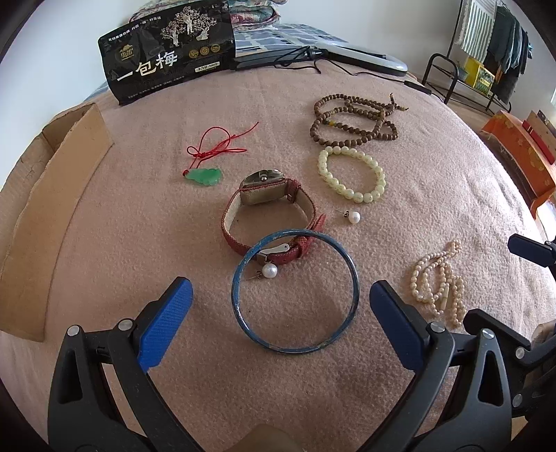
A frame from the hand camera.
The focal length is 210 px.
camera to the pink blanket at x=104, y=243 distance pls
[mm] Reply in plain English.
The depth of the pink blanket at x=104, y=243 is 128 millimeters.
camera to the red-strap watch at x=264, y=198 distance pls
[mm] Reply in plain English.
The depth of the red-strap watch at x=264, y=198 is 143 millimeters.
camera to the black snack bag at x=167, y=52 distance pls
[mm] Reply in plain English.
The depth of the black snack bag at x=167, y=52 is 243 millimeters.
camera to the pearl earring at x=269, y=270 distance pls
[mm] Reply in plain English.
The depth of the pearl earring at x=269, y=270 is 120 millimeters.
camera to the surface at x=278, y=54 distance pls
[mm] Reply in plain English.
The depth of the surface at x=278, y=54 is 315 millimeters.
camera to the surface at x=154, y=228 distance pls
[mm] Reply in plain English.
The depth of the surface at x=154, y=228 is 137 millimeters.
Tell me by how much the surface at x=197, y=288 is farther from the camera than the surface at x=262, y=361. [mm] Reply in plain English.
The depth offset of the surface at x=197, y=288 relative to the surface at x=262, y=361 is 21 millimeters.
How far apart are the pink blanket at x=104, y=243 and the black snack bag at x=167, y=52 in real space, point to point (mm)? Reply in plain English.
From the pink blanket at x=104, y=243 to the black snack bag at x=167, y=52 it is 327 millimeters.
